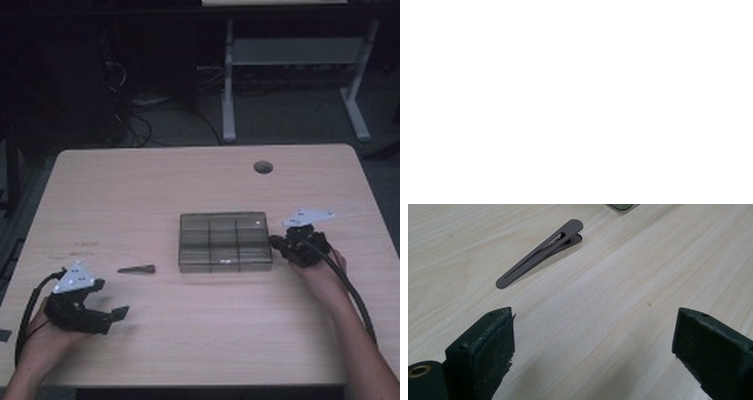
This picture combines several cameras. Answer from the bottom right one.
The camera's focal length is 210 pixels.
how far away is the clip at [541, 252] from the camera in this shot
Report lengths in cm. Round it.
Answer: About 16 cm
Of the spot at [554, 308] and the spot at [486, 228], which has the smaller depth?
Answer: The spot at [554, 308]
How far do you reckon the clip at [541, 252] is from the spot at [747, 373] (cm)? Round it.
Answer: About 13 cm
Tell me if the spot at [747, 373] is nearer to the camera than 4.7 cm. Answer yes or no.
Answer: No
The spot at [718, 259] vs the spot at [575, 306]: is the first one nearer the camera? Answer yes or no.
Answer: No
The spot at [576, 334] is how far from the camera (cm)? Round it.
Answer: About 13 cm
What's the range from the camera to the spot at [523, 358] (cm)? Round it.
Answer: About 12 cm
